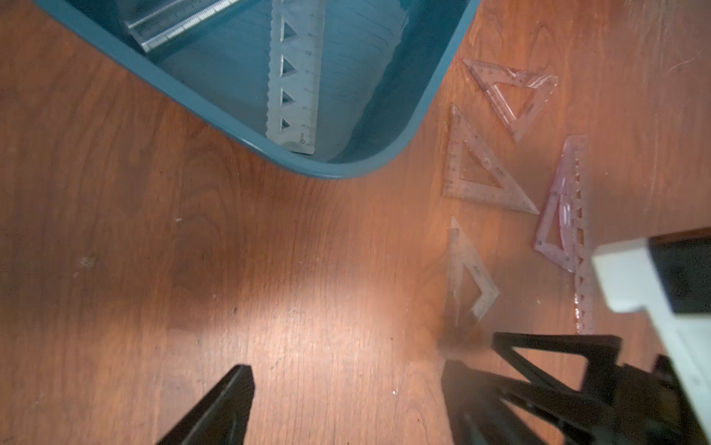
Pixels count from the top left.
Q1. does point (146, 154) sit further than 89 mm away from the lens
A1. yep

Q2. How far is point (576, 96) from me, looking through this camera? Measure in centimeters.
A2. 26.1 cm

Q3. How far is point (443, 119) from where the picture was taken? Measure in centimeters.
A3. 20.4 cm

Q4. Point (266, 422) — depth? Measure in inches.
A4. 6.4 in

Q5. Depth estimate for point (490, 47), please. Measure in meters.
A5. 0.218 m

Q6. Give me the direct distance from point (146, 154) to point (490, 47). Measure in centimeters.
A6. 27.1 cm

